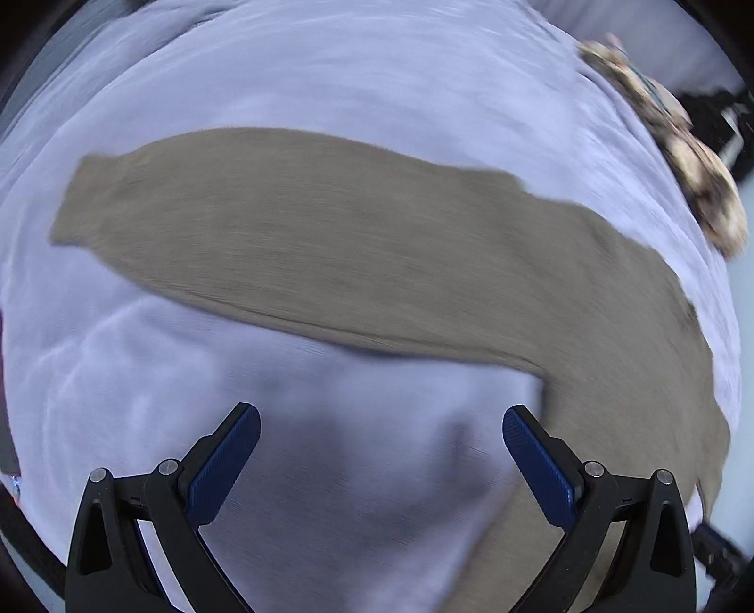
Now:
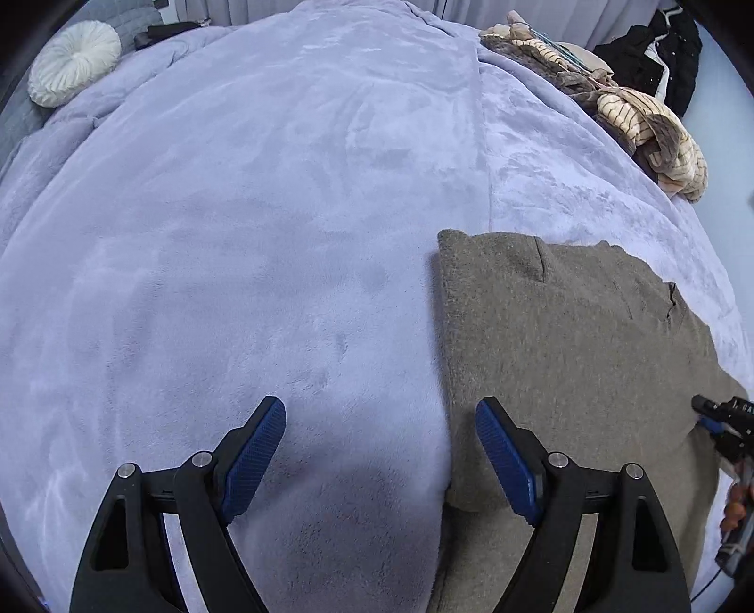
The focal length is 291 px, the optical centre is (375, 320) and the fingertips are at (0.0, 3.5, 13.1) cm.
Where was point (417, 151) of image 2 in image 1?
[531, 126]
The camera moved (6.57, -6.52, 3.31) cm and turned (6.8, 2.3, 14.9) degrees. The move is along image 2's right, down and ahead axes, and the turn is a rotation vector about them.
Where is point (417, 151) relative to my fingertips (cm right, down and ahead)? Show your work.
Match in image 1: (531, 126)
Lens distortion: too large to triangulate
Estimated depth ≈ 23.0 cm
Right of the camera ≈ 3.8 cm
Down from the camera ≈ -15.4 cm
From the fingertips = (right, down, depth) - fingertips = (3.8, -15.4, 23.0) - (0.0, 3.5, 13.1) = (3.8, -18.9, 9.9) cm
Between the fingers? no
